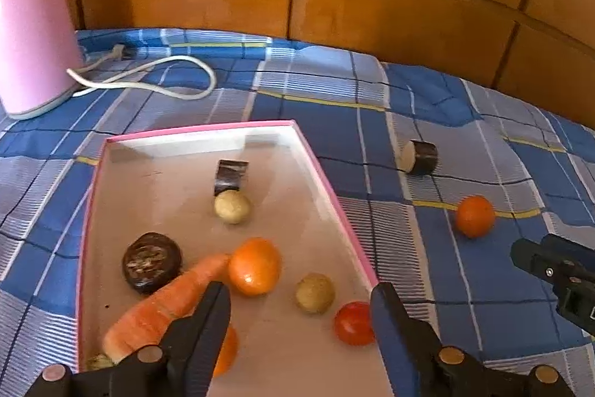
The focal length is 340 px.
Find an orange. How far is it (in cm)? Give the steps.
Pixel: (254, 264)
Edge pixels: (236, 289), (274, 246)
Span in the image = sqrt((274 - 236)^2 + (289 - 246)^2) = 57 px
True span: about 3.7 cm
Depth = focal length * true span / span in the image = 340 * 3.7 / 57 = 22.1 cm
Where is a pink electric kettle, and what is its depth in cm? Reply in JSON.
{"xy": [37, 26], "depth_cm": 28.7}
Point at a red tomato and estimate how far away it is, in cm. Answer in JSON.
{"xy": [351, 324], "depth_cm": 19.5}
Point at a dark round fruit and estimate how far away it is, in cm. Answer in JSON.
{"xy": [153, 259], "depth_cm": 20.5}
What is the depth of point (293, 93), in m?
0.42
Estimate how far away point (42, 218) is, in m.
0.24
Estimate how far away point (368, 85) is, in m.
0.43
